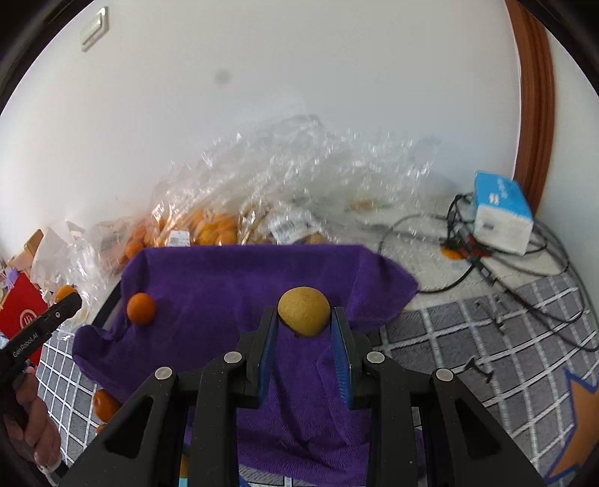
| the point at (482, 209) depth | 9 inches |
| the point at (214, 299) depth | 10 inches |
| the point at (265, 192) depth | 12 inches |
